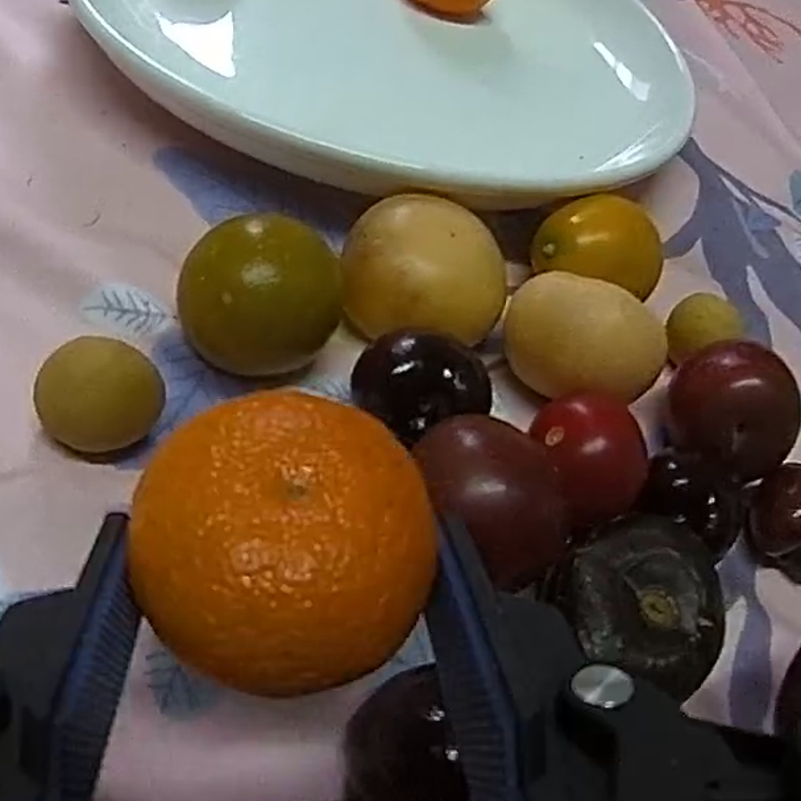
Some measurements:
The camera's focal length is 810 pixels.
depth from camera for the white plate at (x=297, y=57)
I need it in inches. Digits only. 11.5
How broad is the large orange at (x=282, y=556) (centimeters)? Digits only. 4.2
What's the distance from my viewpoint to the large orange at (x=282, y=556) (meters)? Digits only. 0.099
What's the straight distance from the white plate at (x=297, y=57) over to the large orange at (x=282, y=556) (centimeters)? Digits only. 23.2
